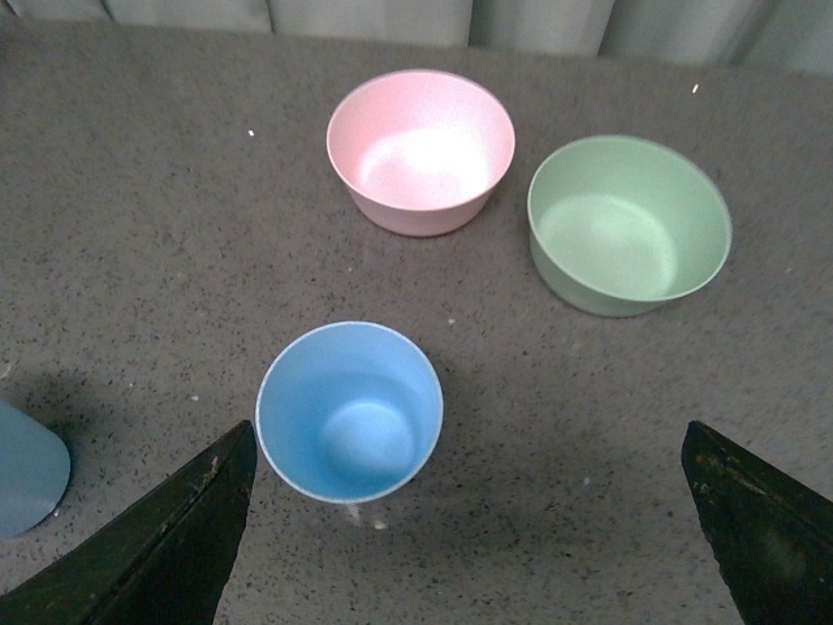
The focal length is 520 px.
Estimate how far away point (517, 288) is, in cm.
33.1
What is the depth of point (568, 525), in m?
0.269
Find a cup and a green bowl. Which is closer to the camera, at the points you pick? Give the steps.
Cup: pixel (348, 410), depth ≈ 29.1 cm
Green bowl: pixel (631, 224), depth ≈ 34.9 cm
Compare the depths: 29.1 < 34.9
Answer: cup
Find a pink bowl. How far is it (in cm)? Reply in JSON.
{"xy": [421, 142], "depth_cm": 38.0}
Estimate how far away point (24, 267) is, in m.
0.335
